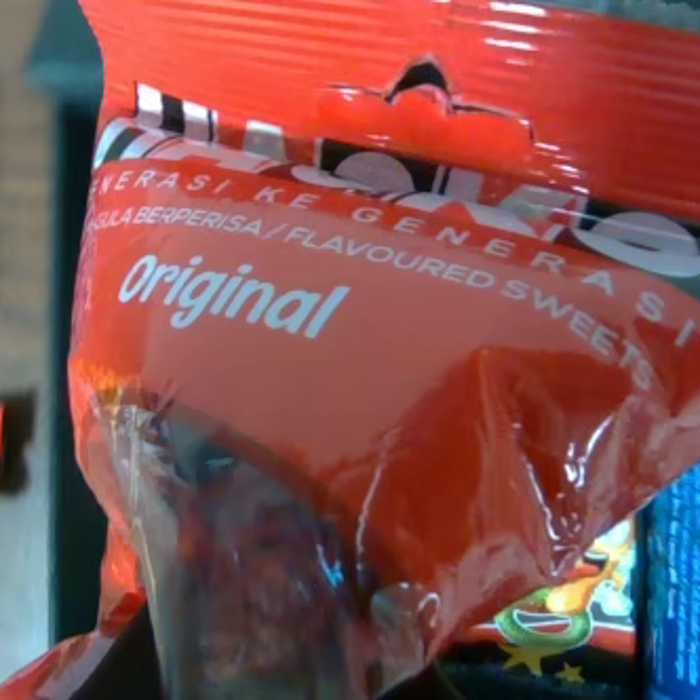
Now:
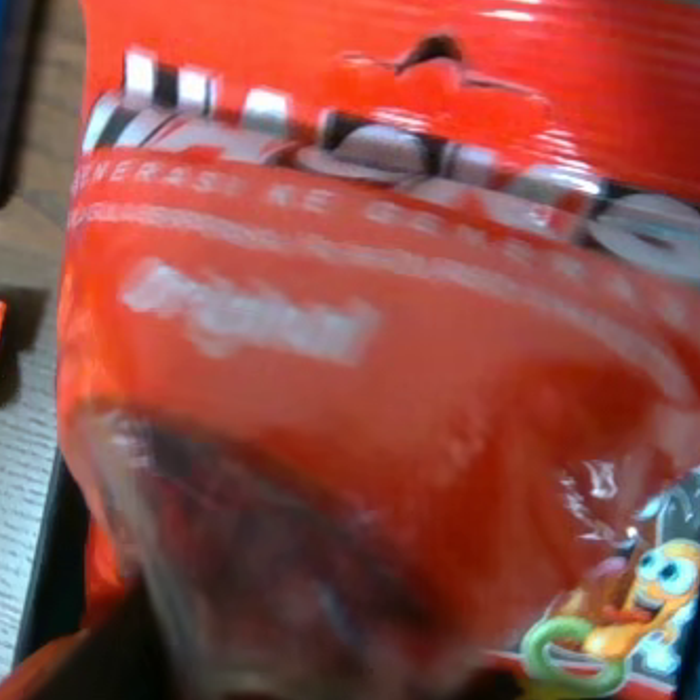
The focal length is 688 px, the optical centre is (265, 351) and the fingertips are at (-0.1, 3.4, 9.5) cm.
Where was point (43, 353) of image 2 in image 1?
[43, 443]
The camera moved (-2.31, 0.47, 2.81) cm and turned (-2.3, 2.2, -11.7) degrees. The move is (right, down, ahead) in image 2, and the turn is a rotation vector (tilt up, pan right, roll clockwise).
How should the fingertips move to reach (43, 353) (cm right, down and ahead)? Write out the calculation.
Same point in image 1: (43, 443)
Lens distortion: small
Corrected for the turn = (43, 443) rotated by (2.3, -2.2, 11.7) degrees = (3, 366)
Disparity in x = 3 - 43 = -40 px
Pixels from centre = 3 - 265 = -262 px
Depth = (focal length · move right - pixels from centre · move ahead) / disparity = (688 · (-2.31) - (-262) · 2.81) / (-40) = (-1589.28 - (-736.22)) / (-40) = -853.06 / (-40) = 21.3 cm
Right of the camera = (x - centre x) · depth / focal length = (43 - 265) · 21.3 / 688 = -6.9 cm
Down from the camera = (y - centre y) · depth / focal length = (353 - 351) · 21.3 / 688 = 0.1 cm
From the fingertips = (right, down, depth) - fingertips = (-6.9, 0.1, 21.3) - (-0.1, 3.4, 9.5) = (-6.8, -3.3, 11.8) cm
Would the fingertips close on that exact spot? no
